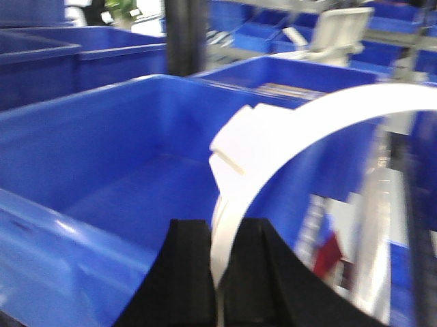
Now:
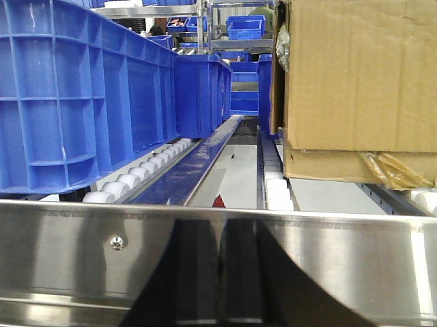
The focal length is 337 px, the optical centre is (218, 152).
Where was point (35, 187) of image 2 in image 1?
out of view
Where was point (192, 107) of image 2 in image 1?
[330, 176]
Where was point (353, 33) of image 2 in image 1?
out of view
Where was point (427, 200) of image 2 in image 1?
out of view
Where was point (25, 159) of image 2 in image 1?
out of view
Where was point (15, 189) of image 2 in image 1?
out of view
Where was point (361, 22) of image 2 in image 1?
out of view
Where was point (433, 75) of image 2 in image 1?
out of view
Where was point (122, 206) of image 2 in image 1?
out of view
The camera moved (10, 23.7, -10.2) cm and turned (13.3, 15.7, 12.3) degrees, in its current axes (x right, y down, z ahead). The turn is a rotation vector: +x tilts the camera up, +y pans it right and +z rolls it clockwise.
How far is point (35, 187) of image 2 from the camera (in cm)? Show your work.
In image 1: out of view, so can't triangulate
Depth by eye: about 28.6 cm
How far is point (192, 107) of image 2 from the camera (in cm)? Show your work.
In image 1: (330, 176)
Lens distortion: small
Without the rotation = (330, 176) rotated by (-13.3, -15.7, -12.3) degrees = (247, 239)
Disparity in y = 239 - 107 = 132 px
Pixels from centre = 239 - 152 = 87 px
Depth = (focal length * move down - pixels from centre * move ahead) / disparity = (337 * 23.7 - 87 * (-10.2)) / 132 = (7986.9 - (-887.4)) / 132 = 8874.3 / 132 = 67.2 cm
